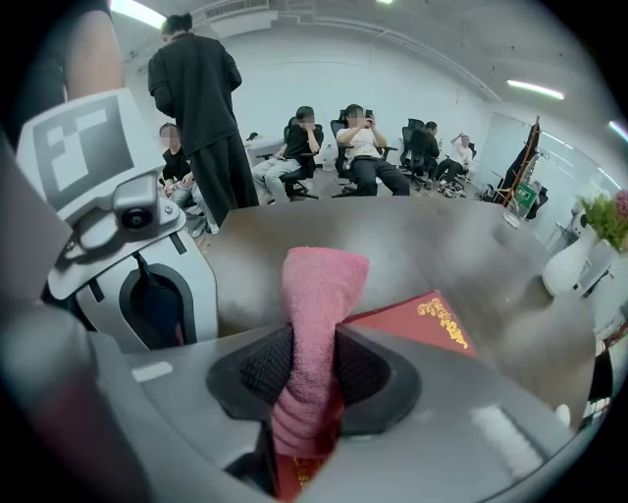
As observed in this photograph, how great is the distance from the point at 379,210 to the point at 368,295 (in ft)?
0.719

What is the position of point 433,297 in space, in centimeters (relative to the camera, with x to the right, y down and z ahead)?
(12.0, 4.4, 12.3)

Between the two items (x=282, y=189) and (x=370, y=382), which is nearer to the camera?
(x=370, y=382)

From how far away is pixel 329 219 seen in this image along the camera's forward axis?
292mm

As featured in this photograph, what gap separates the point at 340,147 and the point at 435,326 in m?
1.703

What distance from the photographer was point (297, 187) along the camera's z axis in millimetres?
1864

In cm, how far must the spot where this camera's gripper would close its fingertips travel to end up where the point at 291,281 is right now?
3.3

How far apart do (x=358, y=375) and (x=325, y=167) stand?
3.144m

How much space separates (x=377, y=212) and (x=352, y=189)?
1811mm

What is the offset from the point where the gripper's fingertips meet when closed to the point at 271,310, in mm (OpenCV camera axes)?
(-44, 16, 60)

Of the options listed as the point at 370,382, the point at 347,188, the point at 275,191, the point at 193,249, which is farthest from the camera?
the point at 347,188

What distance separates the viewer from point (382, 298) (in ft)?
0.566

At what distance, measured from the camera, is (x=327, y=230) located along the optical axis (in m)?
0.268

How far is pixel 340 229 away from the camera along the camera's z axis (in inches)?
10.60

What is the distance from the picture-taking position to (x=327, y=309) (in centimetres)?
9.6

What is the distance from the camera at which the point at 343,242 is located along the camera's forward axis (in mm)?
246

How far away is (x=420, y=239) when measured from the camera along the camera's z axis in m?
0.246

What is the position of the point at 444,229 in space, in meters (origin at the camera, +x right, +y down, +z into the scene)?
(0.296, -0.054, 0.268)

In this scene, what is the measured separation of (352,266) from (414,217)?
0.954 feet

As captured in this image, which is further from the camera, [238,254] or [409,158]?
[409,158]

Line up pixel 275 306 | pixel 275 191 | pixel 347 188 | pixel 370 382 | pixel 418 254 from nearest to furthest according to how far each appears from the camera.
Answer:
1. pixel 370 382
2. pixel 275 306
3. pixel 418 254
4. pixel 275 191
5. pixel 347 188

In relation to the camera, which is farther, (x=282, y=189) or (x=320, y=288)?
(x=282, y=189)

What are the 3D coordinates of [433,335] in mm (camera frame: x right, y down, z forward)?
(104, 72, 98)

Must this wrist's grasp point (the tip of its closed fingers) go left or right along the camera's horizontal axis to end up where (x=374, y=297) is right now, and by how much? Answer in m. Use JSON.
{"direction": "right", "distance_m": 0.082}

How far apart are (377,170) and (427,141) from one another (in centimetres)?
169.3

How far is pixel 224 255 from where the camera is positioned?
0.758 ft

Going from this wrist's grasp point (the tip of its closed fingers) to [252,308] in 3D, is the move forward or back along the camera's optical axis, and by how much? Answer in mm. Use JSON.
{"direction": "forward", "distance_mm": 62}
